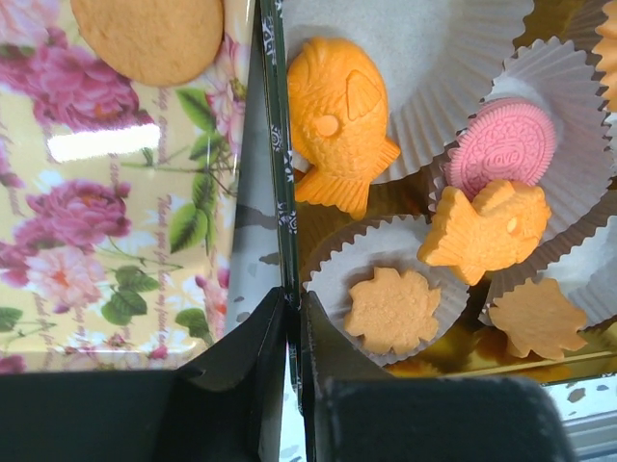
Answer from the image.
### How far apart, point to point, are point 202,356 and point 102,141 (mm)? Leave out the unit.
94

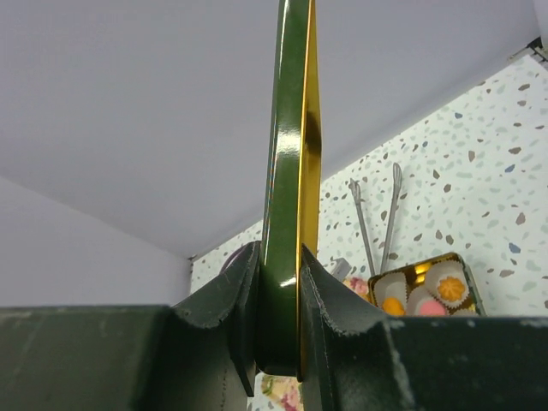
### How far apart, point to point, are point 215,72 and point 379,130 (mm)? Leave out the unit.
417

